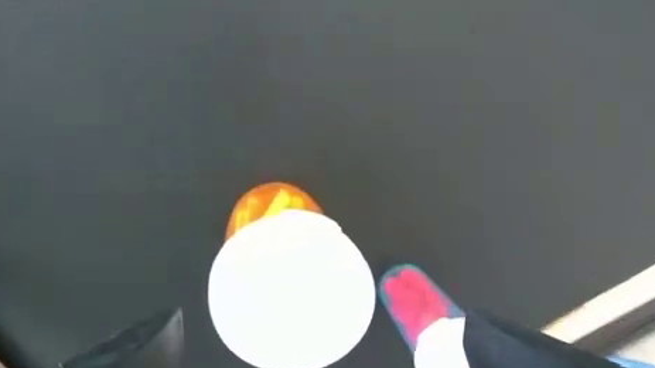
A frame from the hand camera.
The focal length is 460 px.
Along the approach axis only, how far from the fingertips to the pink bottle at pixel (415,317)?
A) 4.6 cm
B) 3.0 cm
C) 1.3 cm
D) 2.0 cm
A
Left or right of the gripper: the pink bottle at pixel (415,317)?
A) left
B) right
B
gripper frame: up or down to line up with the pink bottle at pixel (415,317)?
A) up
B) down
B
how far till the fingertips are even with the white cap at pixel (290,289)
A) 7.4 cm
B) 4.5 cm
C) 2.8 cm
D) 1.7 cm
C
